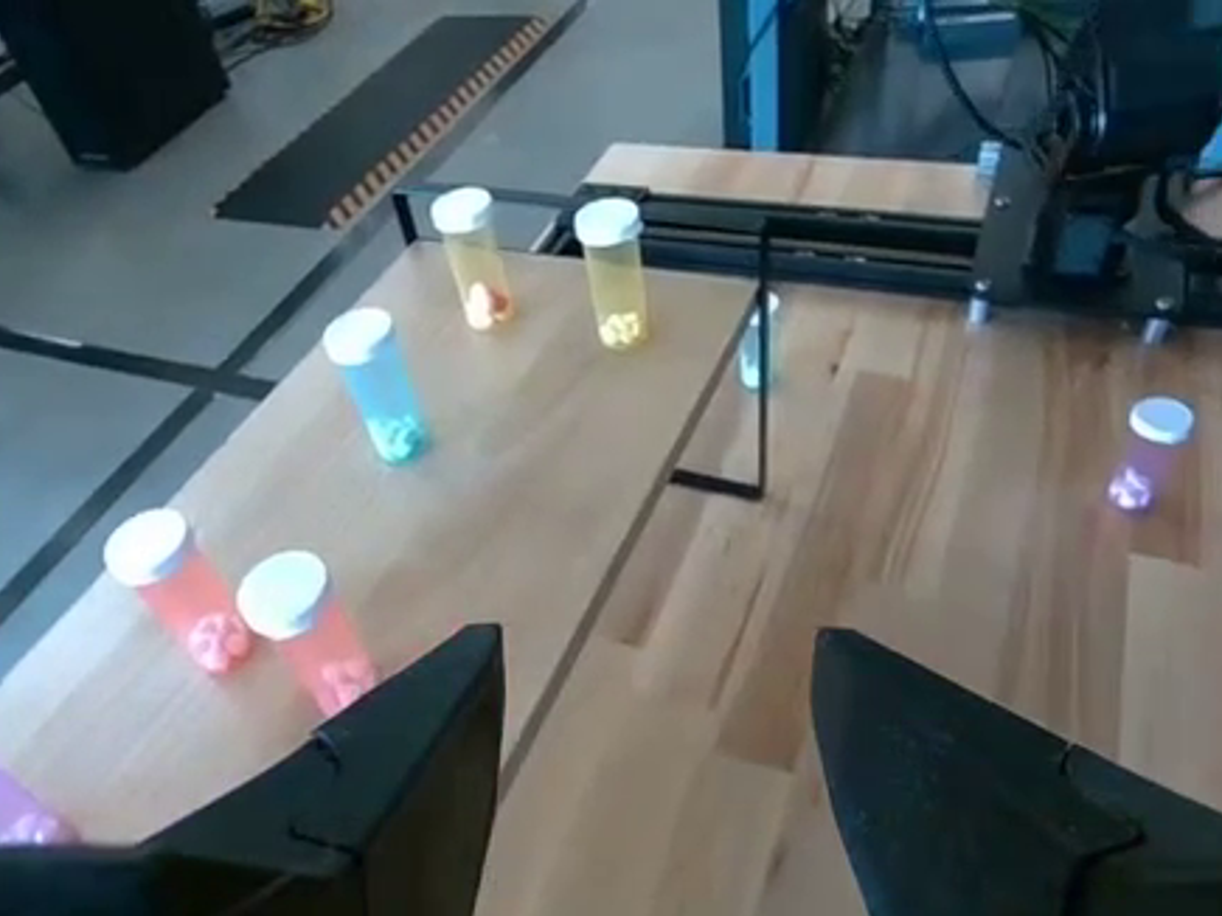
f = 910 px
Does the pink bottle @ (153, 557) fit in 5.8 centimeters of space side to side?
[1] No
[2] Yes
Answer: [2]
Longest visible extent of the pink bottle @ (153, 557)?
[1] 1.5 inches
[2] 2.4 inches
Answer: [2]
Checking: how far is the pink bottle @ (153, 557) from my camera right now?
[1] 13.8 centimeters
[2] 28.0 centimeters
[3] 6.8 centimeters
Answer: [2]
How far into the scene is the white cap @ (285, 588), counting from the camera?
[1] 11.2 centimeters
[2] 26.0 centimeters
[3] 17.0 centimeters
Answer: [2]
